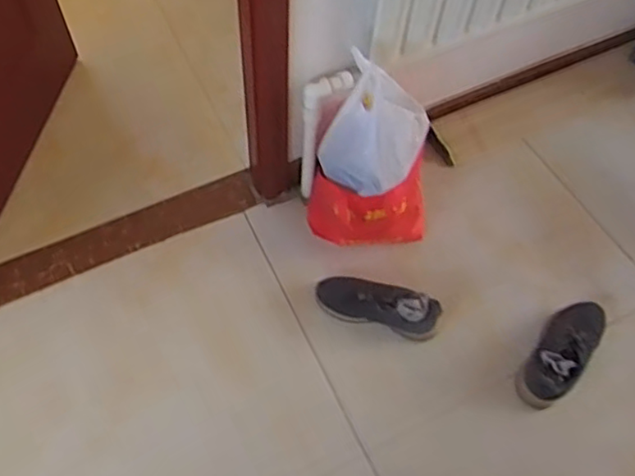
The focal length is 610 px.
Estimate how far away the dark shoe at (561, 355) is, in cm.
134.3
